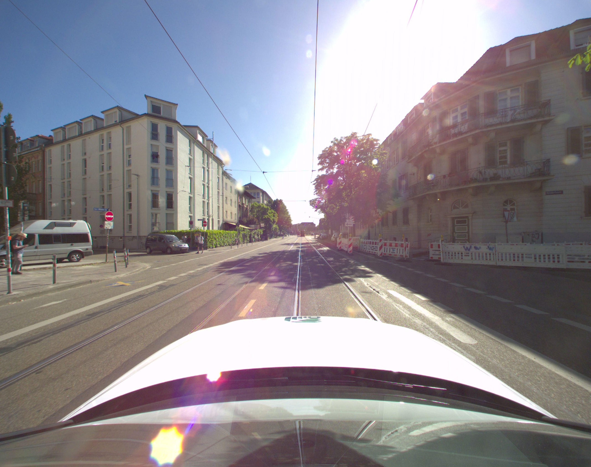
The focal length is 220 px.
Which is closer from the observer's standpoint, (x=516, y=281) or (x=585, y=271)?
(x=516, y=281)

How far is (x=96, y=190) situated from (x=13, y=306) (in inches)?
1299

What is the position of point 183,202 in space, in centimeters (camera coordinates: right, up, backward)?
(-1527, 389, -2904)

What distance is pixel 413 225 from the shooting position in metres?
20.4

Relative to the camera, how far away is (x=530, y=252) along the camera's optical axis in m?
9.65

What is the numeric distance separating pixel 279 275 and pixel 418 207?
16479mm

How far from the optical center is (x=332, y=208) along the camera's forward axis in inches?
1365

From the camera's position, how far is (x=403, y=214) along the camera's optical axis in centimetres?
2243

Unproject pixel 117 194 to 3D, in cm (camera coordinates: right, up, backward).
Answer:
(-2302, 471, -2796)

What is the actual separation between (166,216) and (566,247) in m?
32.9

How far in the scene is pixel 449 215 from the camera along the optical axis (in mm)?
16168

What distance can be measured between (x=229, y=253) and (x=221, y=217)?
27054 mm

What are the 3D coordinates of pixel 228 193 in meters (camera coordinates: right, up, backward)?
(-15.20, 8.03, -47.03)

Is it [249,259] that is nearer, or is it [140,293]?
[140,293]

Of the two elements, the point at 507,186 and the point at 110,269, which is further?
the point at 507,186

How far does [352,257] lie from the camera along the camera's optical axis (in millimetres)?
13626

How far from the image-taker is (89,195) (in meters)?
30.3

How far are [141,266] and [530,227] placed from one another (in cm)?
2262

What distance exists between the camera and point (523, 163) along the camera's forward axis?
1338cm

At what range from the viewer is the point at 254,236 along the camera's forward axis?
4422 cm

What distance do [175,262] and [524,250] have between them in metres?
17.6

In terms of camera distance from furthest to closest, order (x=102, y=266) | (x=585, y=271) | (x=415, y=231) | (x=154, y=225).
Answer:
(x=154, y=225), (x=415, y=231), (x=102, y=266), (x=585, y=271)

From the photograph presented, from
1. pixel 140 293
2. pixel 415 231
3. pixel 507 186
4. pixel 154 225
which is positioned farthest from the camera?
pixel 154 225
